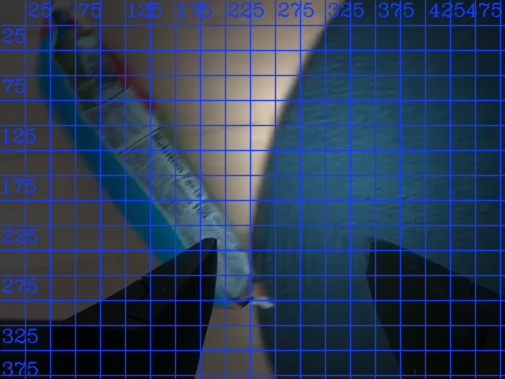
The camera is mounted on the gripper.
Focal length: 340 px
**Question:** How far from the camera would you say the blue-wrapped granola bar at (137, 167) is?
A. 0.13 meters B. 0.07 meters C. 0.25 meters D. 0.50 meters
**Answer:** A

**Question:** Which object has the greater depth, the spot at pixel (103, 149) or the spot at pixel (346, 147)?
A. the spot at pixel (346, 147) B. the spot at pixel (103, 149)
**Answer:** A

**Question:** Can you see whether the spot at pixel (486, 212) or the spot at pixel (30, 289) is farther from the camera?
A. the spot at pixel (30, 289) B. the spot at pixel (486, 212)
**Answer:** B

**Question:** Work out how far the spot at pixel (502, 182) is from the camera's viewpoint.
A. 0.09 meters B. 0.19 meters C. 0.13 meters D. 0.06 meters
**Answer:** B

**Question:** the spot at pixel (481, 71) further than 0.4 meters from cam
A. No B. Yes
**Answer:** A

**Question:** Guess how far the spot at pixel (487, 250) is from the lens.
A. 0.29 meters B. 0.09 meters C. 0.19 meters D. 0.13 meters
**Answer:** C

